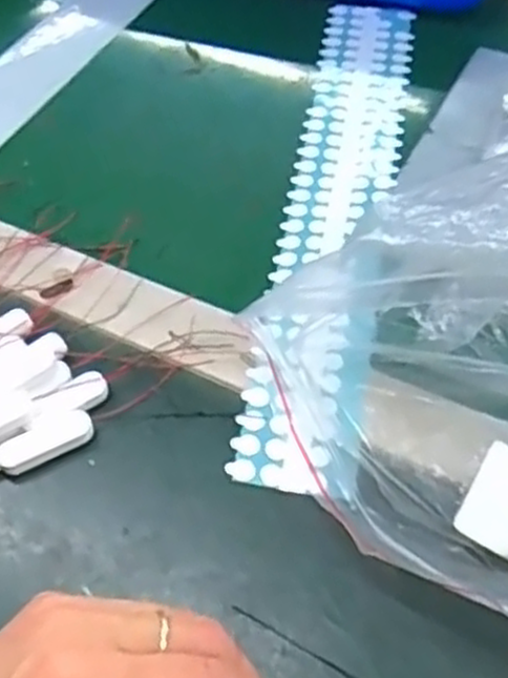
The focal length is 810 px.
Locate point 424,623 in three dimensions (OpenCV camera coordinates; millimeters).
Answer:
(67, 111, 328)

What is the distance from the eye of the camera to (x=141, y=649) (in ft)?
0.80

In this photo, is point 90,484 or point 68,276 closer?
point 90,484

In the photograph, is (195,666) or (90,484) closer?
(195,666)

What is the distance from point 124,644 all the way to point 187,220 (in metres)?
0.27

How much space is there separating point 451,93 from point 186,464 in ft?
1.00

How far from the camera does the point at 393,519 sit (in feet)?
1.15

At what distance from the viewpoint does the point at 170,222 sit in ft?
1.51

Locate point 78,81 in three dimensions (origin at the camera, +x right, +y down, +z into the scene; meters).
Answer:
(-0.119, -0.175, 0.540)

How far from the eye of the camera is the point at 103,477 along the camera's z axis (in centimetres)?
37.8

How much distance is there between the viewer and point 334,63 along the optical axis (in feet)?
1.81

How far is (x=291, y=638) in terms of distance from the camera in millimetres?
333

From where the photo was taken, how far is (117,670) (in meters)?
0.23

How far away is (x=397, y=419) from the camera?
1.193 feet

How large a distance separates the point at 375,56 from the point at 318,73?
0.04 meters

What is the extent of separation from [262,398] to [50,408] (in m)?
0.10

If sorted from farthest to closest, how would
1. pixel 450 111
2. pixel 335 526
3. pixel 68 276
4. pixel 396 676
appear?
pixel 450 111
pixel 68 276
pixel 335 526
pixel 396 676

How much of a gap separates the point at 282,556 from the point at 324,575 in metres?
0.02

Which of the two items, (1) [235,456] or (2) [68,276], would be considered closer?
(1) [235,456]

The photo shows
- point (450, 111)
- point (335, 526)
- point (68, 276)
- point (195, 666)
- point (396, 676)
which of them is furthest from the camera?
point (450, 111)

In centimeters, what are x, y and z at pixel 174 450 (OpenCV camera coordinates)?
(-3.8, 5.2, 38.5)

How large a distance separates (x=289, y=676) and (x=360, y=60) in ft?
1.31

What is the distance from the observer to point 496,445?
364 mm
